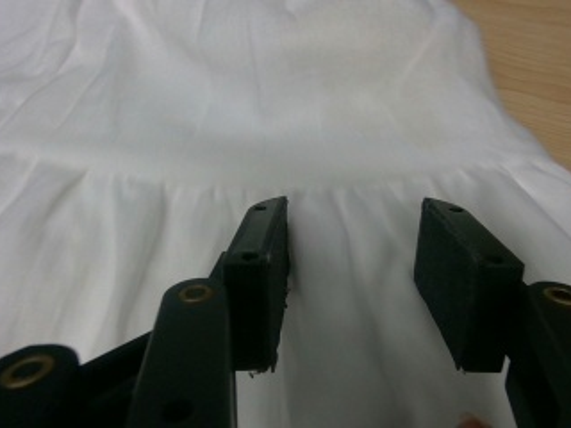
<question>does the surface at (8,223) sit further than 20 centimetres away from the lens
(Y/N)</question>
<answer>N</answer>
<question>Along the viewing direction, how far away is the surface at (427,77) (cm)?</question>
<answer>About 16.5 centimetres</answer>
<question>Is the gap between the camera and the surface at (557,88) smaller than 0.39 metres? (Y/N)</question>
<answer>Y</answer>
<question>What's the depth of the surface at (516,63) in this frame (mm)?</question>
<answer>About 171 millimetres</answer>
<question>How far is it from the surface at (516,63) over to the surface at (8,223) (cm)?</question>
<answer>About 21.0 centimetres</answer>
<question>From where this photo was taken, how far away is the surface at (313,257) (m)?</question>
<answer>About 0.110 metres</answer>
